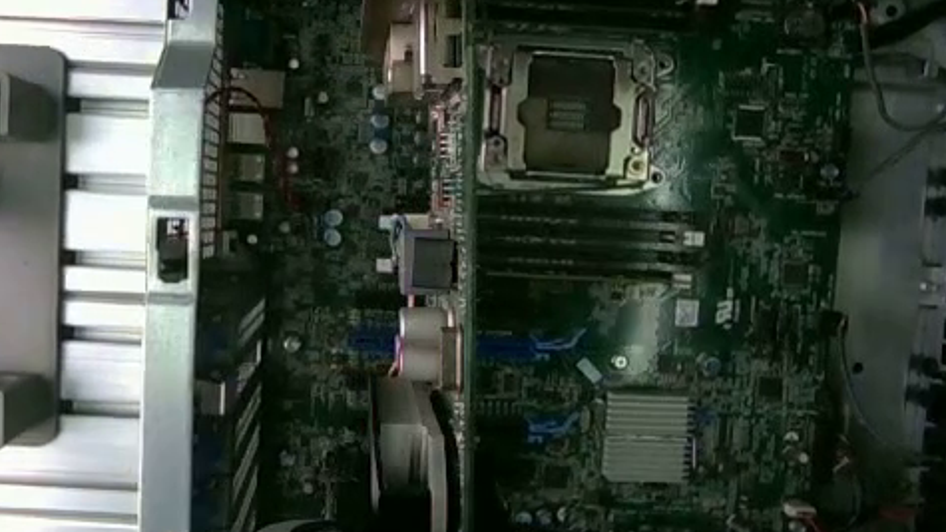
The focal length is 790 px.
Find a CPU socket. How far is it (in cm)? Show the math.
Location: (570, 104)
Edge pixels: (484, 111), (652, 117)
Apparent size = sqrt((652 - 484)**2 + (117 - 111)**2) = 168 px
Physical size ~ 8.2 cm
Distance from the camera = focal length * physical size / apparent size = 790 * 8.2 / 168 = 38.6 cm
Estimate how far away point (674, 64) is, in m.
0.385
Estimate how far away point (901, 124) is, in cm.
37.3
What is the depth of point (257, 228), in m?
0.384
